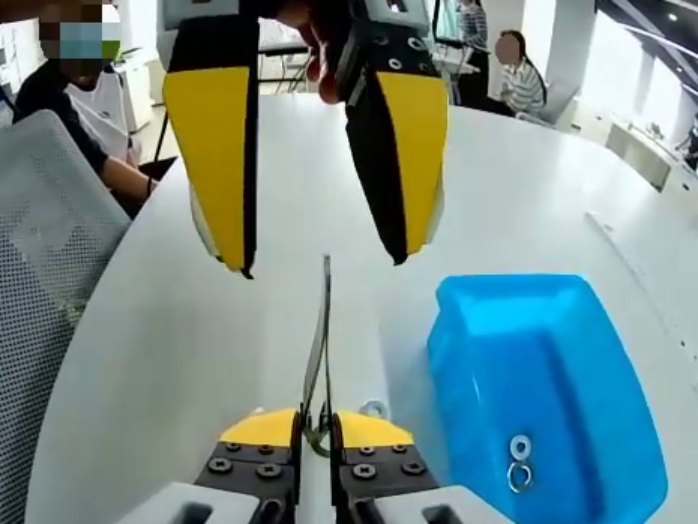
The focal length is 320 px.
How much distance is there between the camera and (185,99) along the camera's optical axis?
0.193 feet

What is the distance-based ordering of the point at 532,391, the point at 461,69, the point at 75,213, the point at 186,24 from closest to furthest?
the point at 186,24
the point at 532,391
the point at 75,213
the point at 461,69

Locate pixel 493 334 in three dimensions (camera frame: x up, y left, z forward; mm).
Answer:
(-48, -98, 195)

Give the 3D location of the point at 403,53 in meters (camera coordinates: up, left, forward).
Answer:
(0.059, -0.017, 0.075)

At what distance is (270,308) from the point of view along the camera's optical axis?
20.6cm

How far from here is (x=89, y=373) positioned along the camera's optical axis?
0.15 m

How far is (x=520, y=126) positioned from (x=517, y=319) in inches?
26.12

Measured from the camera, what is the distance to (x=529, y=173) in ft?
1.40

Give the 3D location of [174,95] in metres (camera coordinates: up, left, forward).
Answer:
(0.039, 0.039, 0.058)

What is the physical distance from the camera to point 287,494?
58 mm

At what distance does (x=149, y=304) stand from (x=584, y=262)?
415 millimetres

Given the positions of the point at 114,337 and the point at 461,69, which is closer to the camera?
the point at 114,337

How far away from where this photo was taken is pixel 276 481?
0.06 metres

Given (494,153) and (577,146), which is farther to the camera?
(577,146)

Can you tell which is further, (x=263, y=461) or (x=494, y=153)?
(x=494, y=153)

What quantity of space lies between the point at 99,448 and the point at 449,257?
29.0 cm

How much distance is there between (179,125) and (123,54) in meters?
4.20

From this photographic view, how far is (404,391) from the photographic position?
0.17m

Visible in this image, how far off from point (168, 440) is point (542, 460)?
21.4cm

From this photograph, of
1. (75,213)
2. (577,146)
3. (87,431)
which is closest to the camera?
(87,431)

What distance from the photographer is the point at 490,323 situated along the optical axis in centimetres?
18.9

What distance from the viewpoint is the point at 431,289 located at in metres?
0.23

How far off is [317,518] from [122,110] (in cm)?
92.8
